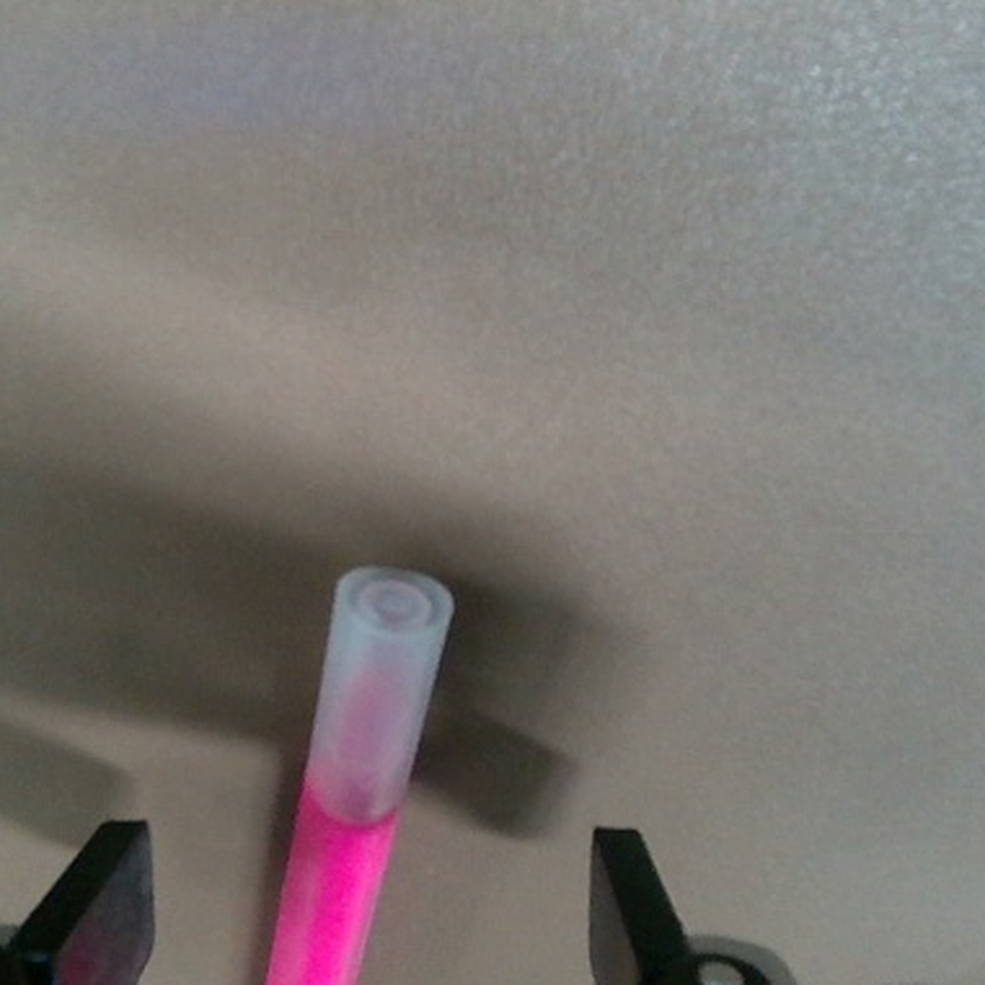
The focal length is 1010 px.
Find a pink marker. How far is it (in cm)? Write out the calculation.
Location: (334, 924)
Edge pixels: (289, 844), (385, 865)
Apparent span = √((385 − 289)² + (865 − 844)²) = 98 px
True span ≈ 1.5 cm
Distance from the camera = focal length × true span ÷ apparent span = 1010 × 1.5 ÷ 98 = 15.5 cm
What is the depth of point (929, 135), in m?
0.11
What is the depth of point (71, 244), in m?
0.11
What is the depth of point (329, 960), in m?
0.16
